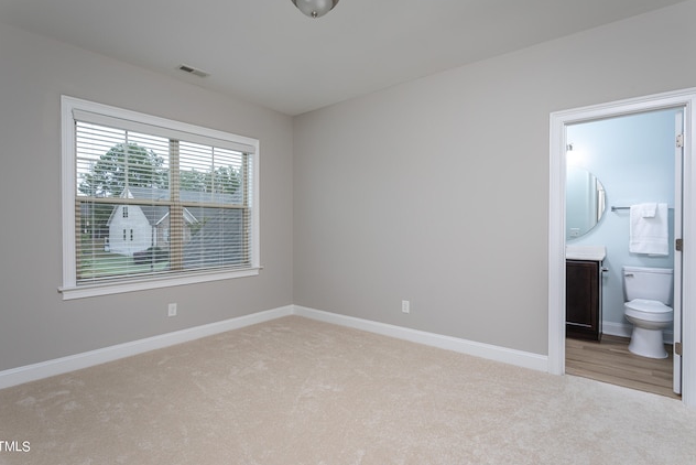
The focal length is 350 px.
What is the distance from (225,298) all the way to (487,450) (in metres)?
3.01

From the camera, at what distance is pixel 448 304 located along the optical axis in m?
3.36

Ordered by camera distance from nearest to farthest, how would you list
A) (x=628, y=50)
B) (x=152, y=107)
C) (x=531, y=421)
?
(x=531, y=421), (x=628, y=50), (x=152, y=107)

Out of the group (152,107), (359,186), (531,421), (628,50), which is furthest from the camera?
(359,186)

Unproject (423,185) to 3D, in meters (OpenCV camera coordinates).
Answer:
(0.75, -0.47, 3.51)

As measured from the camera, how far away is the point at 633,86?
8.12ft

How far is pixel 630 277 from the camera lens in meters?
3.68

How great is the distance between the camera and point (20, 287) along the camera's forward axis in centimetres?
262

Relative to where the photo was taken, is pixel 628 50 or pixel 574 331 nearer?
pixel 628 50

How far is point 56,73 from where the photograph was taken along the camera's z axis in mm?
2758

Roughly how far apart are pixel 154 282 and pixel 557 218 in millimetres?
3615

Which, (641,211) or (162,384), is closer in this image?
(162,384)

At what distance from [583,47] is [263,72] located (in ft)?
8.72

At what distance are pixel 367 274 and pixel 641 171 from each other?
10.3ft

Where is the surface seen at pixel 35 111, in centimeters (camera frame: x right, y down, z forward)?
(-239, -92, 267)

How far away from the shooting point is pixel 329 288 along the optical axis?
4.34 metres

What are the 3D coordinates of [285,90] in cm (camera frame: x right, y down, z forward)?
(-67, -152, 377)

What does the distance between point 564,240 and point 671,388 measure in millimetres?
1247

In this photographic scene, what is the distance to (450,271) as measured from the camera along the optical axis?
334cm

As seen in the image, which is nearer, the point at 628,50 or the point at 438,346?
the point at 628,50

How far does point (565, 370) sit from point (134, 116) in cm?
432

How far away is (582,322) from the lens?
3699 mm

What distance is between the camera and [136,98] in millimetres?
3195
